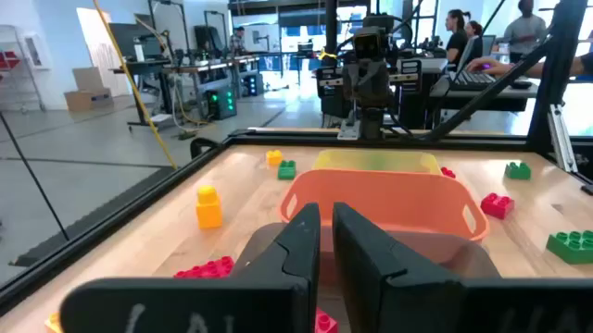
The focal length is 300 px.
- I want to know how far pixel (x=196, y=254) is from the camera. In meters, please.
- 0.379m
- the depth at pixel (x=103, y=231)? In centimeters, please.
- 41.3cm
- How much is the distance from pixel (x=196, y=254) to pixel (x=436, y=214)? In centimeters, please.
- 31.0cm
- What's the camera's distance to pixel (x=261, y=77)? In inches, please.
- 180.6in
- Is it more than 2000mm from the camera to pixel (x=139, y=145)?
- yes
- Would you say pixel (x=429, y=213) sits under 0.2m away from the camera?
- no
